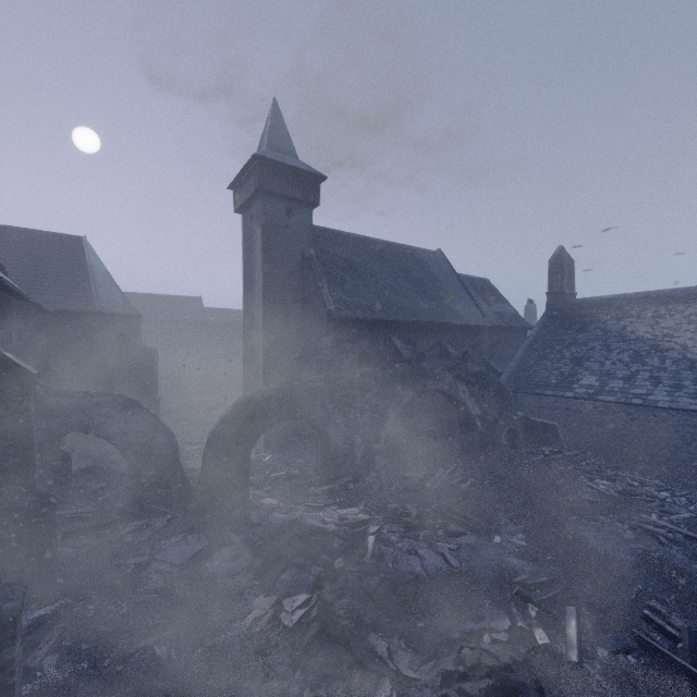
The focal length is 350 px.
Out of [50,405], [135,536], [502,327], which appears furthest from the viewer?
[502,327]

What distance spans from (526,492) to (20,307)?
2016cm

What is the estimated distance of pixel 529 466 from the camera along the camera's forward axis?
1552 centimetres

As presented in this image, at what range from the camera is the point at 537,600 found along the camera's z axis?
22.6ft

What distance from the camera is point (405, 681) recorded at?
5.37 metres

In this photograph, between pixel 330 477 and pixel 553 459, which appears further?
pixel 553 459

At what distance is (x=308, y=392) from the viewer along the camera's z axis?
1275cm

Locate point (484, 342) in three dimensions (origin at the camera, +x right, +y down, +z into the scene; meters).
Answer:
(9.68, -0.43, 24.88)

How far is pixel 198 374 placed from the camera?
35219 mm

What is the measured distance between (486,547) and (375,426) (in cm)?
583

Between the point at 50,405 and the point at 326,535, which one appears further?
the point at 50,405

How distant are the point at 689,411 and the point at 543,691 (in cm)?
1623

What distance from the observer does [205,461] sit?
1105cm

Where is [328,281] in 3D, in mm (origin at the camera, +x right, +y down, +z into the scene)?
(-1104, -3670, 19094)

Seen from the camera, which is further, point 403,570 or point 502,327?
point 502,327

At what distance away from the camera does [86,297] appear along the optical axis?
19.1 metres

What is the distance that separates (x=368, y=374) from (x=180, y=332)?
31.2 m

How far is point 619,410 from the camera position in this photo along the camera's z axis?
58.5 feet

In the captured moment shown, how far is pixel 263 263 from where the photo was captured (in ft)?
60.1

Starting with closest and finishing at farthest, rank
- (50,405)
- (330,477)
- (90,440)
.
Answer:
(50,405), (330,477), (90,440)

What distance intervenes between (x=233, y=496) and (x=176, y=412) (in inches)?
752

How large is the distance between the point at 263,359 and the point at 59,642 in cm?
1267

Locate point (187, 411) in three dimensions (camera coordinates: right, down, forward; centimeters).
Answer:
(-1357, 529, 2944)
